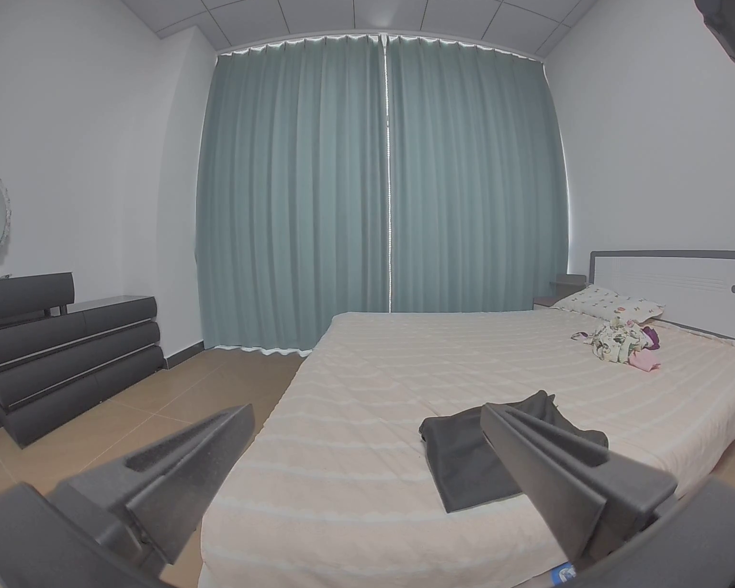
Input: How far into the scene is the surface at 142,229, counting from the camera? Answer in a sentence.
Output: The surface at 142,229 is at a depth of 137.1 cm.
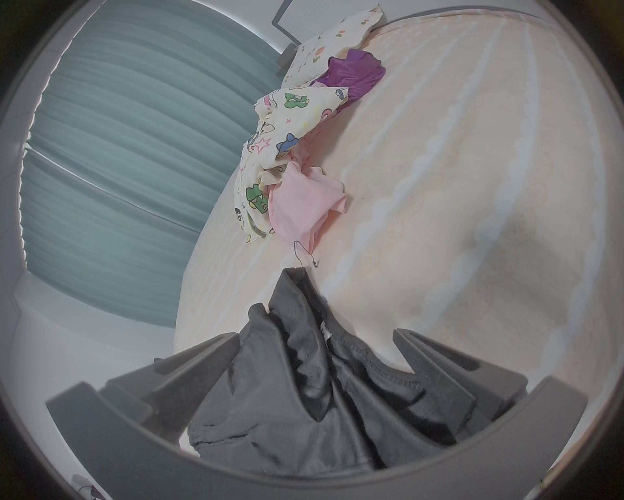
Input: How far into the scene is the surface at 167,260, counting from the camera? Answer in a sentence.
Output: The surface at 167,260 is at a depth of 142.5 cm.
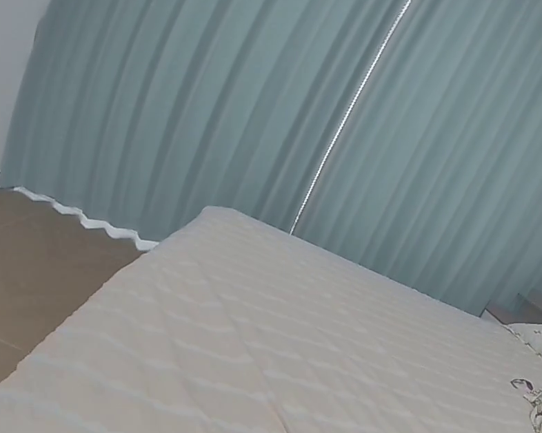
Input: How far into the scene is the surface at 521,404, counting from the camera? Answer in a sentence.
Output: The surface at 521,404 is at a depth of 75.9 cm.
